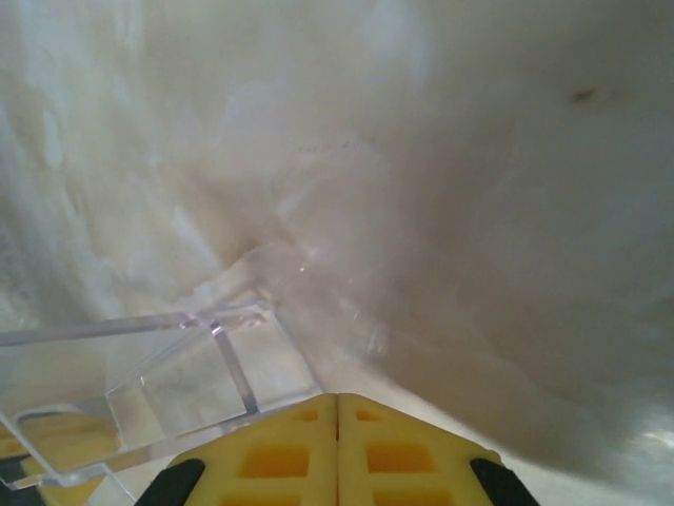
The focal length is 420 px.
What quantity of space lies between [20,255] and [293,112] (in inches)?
9.55

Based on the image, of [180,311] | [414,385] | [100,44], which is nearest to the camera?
[414,385]

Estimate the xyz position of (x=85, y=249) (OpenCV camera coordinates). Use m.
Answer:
(-0.112, -0.004, 0.183)

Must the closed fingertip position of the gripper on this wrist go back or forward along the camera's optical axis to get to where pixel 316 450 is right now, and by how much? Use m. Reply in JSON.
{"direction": "back", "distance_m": 0.027}

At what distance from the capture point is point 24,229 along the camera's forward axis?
0.225 metres

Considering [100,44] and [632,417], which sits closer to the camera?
[632,417]

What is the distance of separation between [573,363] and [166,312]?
13.5cm

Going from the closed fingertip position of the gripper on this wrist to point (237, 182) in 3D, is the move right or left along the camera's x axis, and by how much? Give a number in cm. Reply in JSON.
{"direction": "left", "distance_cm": 2.6}

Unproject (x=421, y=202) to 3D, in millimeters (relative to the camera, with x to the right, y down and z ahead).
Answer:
(16, -10, 78)

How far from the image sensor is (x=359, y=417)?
0.079 m

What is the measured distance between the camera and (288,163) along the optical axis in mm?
95

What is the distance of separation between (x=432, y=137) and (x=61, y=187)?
0.170m

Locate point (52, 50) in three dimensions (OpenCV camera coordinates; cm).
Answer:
(-9.8, -7.2, 14.2)

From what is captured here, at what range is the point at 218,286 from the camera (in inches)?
5.05

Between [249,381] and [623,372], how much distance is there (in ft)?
0.343

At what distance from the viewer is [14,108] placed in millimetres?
178

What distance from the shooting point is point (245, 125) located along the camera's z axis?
99 mm

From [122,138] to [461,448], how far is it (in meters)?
0.132

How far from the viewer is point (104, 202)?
0.156m

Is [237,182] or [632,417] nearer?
[632,417]

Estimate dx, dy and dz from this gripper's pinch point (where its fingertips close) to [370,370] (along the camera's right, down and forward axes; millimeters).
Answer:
(7, -8, 7)

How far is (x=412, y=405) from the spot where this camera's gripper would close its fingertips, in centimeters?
1.7

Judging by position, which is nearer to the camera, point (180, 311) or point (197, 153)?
point (197, 153)

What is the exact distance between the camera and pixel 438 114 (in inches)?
2.78

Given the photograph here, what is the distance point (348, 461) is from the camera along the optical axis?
6.3cm

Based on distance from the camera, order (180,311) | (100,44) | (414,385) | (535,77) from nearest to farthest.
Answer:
1. (535,77)
2. (414,385)
3. (100,44)
4. (180,311)

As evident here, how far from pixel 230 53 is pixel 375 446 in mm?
88
